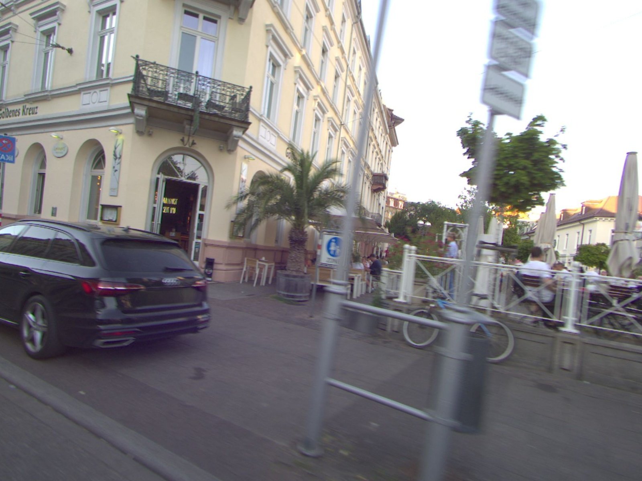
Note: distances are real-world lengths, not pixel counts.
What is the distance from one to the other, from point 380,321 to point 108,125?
9.84 m

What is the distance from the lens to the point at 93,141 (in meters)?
12.3

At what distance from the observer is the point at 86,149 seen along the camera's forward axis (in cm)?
1258

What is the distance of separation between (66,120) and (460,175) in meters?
12.2

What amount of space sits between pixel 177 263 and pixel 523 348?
5.00 m

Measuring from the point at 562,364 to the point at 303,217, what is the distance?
7094 mm

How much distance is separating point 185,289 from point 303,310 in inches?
185

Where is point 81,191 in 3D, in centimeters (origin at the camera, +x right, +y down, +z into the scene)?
(-788, -154, 1281)

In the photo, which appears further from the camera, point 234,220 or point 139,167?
point 234,220

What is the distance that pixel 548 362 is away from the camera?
18.6 ft

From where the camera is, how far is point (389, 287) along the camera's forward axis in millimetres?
7442

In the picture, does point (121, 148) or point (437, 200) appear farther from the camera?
point (437, 200)

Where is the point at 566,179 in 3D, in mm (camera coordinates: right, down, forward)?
(4142, -990, 6855)

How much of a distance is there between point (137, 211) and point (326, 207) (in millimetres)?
5528

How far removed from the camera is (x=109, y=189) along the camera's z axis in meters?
11.4

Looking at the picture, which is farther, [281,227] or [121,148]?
[281,227]

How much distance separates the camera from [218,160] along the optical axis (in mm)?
12028

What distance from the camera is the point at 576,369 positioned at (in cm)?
552

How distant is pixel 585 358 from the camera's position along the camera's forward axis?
18.0ft

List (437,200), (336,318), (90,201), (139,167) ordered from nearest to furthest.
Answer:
1. (336,318)
2. (139,167)
3. (90,201)
4. (437,200)

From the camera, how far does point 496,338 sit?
19.7ft

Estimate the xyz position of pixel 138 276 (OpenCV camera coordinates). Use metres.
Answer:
(-1.91, 0.37, 4.06)

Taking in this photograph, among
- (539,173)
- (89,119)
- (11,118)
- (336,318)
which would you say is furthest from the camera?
(11,118)
